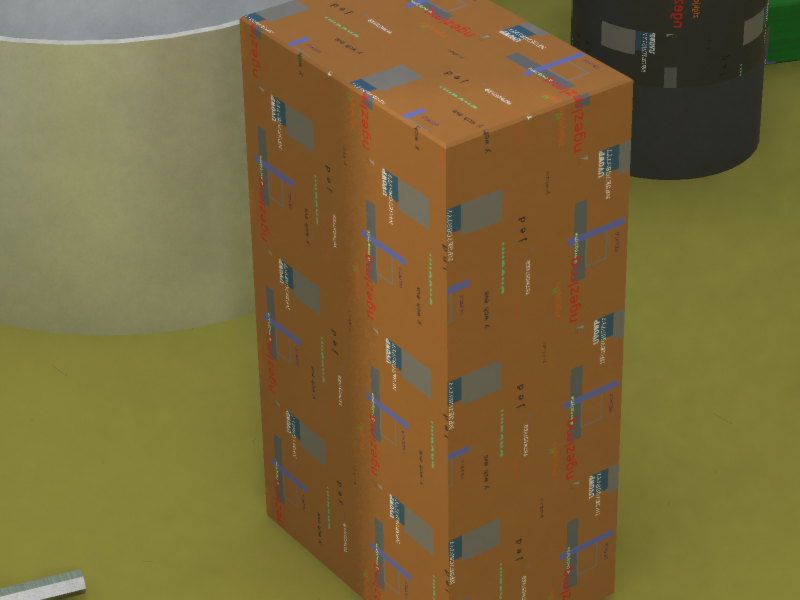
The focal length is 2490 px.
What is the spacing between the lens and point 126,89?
0.824 meters

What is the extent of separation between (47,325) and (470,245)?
27.1 cm

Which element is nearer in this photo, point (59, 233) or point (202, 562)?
point (202, 562)

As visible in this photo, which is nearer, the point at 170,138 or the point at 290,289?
the point at 290,289

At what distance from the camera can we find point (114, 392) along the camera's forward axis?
0.847m

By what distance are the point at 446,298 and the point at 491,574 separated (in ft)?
0.327

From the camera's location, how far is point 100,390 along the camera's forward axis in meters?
0.848

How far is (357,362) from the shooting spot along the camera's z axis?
0.703 m

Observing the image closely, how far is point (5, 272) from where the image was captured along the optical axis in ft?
2.857

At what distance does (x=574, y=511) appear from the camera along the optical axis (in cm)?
72.1

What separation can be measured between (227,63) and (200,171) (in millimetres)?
41

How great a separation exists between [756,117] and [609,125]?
327 mm

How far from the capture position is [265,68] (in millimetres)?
691

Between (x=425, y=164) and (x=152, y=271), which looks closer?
(x=425, y=164)

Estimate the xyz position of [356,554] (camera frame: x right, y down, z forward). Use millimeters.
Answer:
(-13, 76, 743)

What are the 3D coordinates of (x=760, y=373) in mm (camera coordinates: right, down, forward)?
(123, 25, 850)

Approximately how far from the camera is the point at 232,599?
751mm
